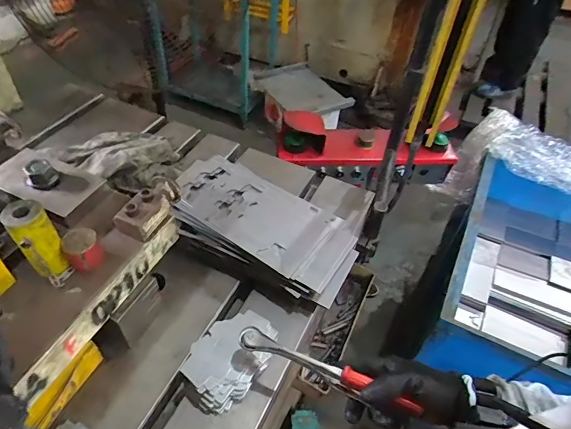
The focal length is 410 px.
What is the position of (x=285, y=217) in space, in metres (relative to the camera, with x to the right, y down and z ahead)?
(0.000, 0.004, 0.670)

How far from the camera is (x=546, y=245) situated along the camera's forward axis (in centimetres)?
164.6

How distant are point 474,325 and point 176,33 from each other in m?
2.361

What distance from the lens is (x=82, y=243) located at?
477 millimetres

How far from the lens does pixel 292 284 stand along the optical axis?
1.972 ft

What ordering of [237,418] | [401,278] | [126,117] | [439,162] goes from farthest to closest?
[401,278]
[439,162]
[126,117]
[237,418]

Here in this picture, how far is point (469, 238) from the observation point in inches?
47.28

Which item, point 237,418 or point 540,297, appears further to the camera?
point 540,297

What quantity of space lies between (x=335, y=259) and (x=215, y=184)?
0.248 m

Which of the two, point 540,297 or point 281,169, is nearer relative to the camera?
point 281,169

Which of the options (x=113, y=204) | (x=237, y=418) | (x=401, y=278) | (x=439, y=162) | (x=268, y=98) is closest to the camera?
(x=237, y=418)

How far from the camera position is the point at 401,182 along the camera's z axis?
4.586 feet

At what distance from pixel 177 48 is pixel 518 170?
2.150m

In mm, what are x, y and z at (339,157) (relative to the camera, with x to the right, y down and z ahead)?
(170, -179, 1285)

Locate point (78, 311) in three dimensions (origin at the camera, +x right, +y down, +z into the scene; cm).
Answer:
(-23.5, 11.0, 46.3)

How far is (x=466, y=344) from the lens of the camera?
3.236 ft

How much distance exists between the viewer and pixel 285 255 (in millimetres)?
621

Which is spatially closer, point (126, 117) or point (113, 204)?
point (113, 204)

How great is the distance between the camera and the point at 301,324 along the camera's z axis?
64.2cm

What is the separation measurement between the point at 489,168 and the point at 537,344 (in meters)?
0.624

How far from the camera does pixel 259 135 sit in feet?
9.510

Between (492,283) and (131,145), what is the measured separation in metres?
1.257

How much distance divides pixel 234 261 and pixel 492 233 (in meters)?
1.330
